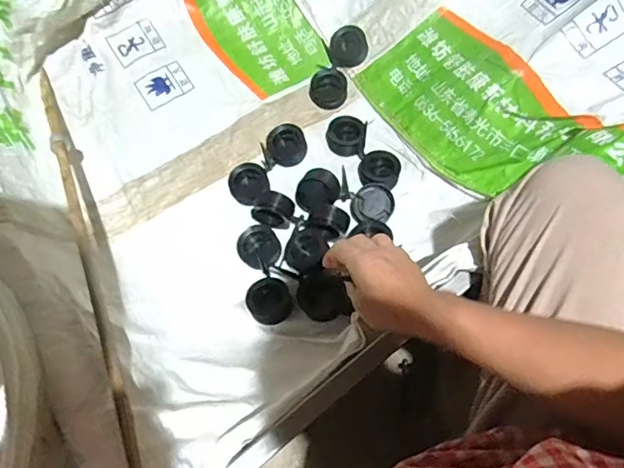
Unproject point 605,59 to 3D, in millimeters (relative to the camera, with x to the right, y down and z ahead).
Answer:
(390, -232, 670)

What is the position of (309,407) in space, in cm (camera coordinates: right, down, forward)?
(-0.2, 17.6, 52.4)

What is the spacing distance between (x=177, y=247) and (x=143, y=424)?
0.295 meters

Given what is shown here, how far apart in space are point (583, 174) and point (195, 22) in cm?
70.5

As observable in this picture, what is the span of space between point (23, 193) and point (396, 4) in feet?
2.078

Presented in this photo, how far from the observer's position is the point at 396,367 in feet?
2.479

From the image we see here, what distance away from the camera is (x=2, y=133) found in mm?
782

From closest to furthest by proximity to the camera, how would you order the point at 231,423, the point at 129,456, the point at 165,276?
the point at 129,456, the point at 231,423, the point at 165,276

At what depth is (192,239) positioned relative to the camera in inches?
30.29

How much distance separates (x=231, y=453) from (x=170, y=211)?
1.287 feet

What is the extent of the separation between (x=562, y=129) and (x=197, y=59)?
58.5cm

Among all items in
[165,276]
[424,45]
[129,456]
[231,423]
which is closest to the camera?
[129,456]

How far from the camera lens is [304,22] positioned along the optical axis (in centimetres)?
88.4

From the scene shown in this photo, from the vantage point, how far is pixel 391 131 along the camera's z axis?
0.797 m

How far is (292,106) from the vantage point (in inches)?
33.06

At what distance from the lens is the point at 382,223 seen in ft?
2.306

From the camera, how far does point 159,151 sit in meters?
0.827

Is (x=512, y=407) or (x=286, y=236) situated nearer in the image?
(x=512, y=407)

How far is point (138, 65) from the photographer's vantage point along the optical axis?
2.868 ft

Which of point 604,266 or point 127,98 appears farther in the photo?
point 127,98

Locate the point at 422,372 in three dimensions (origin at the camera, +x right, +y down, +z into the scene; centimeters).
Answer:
(16.1, 20.3, 74.5)

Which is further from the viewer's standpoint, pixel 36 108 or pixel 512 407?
pixel 36 108

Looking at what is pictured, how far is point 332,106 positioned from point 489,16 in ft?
0.902
